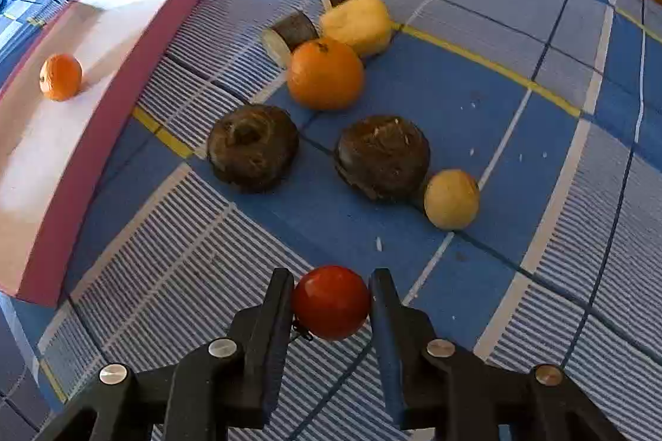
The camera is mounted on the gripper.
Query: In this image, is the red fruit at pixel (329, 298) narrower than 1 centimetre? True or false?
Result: false
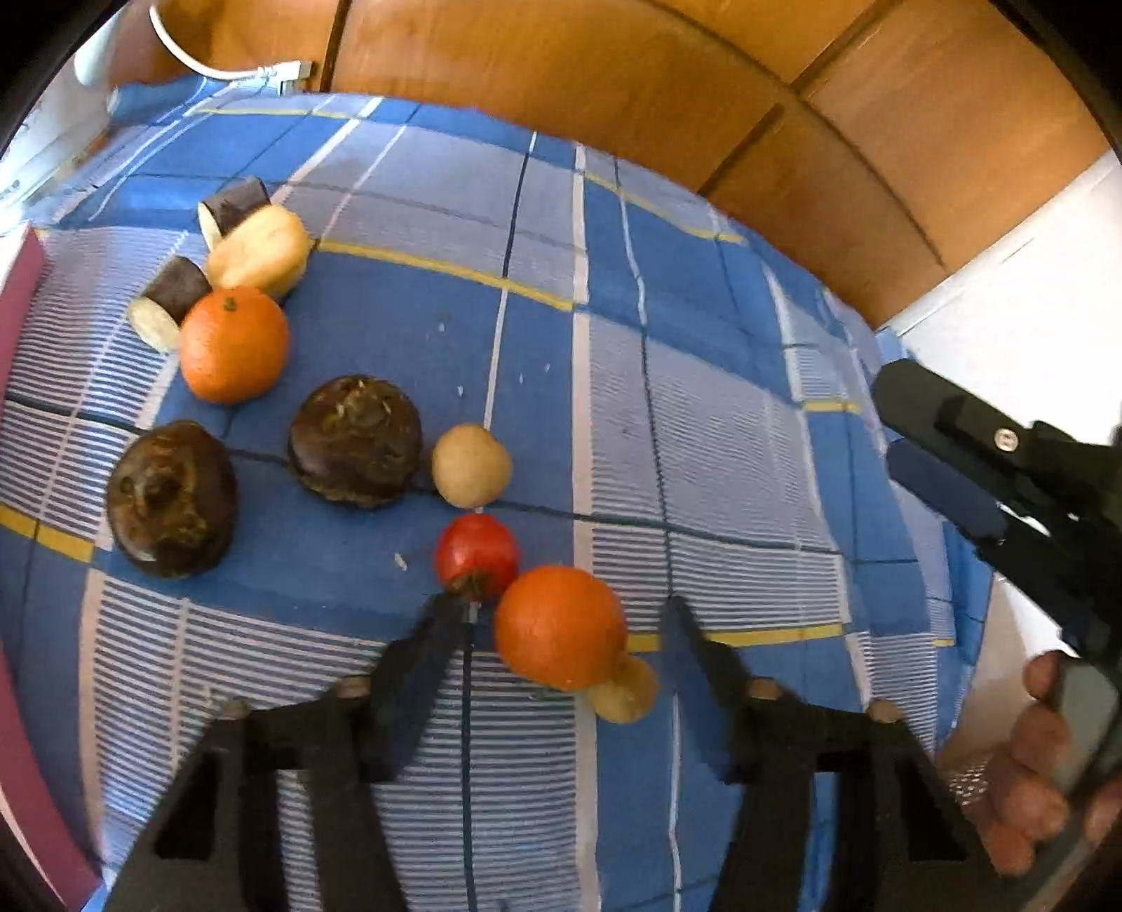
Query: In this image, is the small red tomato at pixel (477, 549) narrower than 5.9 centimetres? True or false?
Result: true
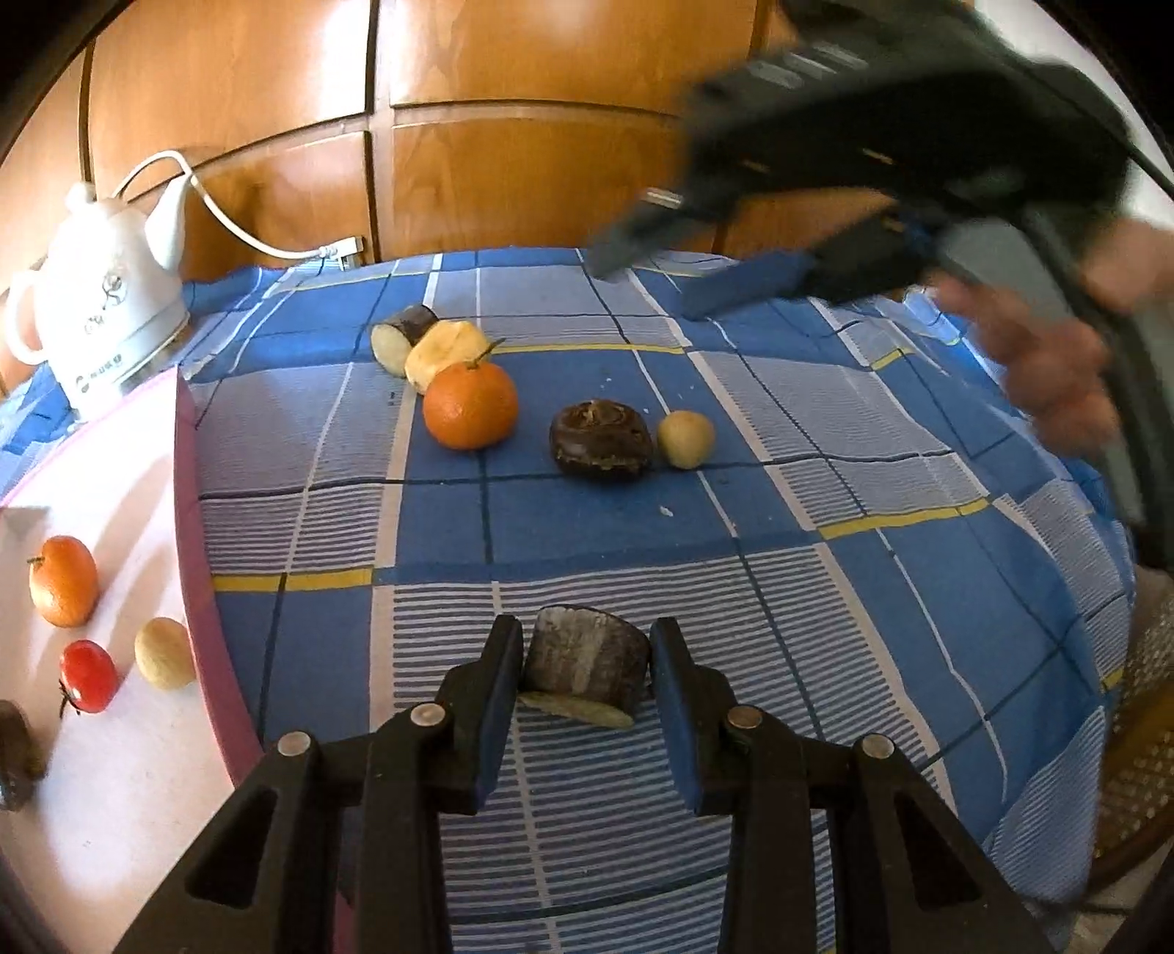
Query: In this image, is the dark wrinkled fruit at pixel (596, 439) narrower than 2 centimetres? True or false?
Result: false
